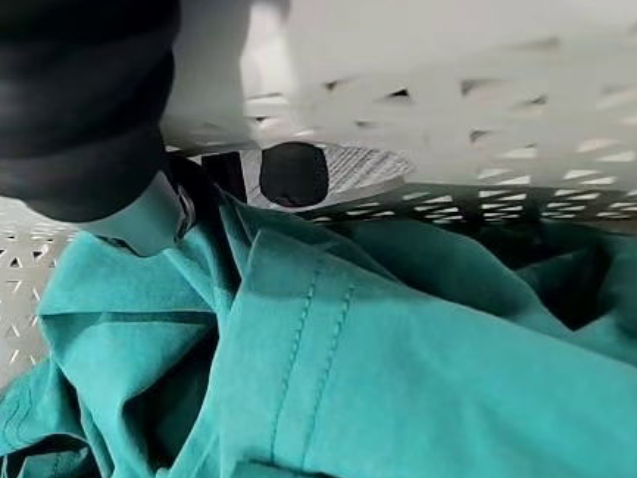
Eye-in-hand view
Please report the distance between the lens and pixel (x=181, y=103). That's 7.5 cm.
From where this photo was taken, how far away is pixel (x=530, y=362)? Depth: 9.3 cm.
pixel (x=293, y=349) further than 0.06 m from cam Yes.
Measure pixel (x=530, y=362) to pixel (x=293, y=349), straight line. I'd say 4.3 cm.
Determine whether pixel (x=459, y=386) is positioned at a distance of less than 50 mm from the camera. No.
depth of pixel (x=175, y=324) The depth is 12.5 cm.
